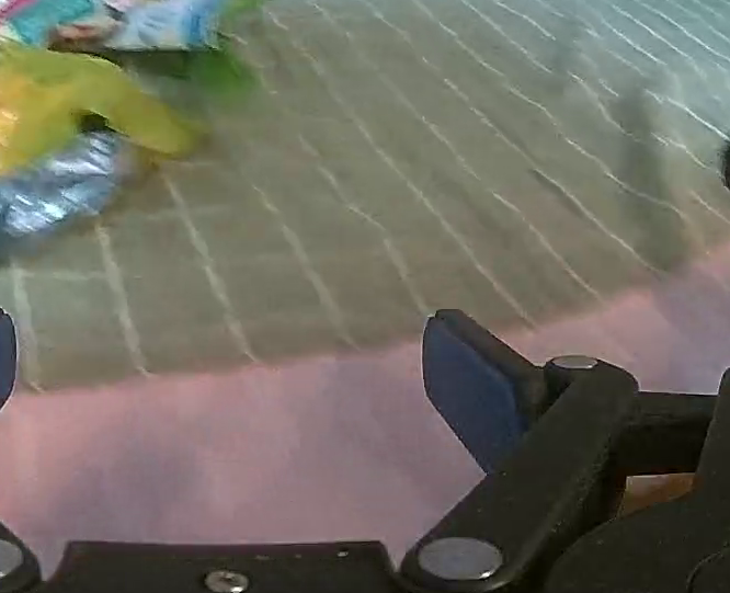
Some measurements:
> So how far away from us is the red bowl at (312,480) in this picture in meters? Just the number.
Red bowl not found
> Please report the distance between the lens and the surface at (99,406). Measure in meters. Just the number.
0.209
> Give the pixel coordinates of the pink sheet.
(231,420)
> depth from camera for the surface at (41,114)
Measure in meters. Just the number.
0.226
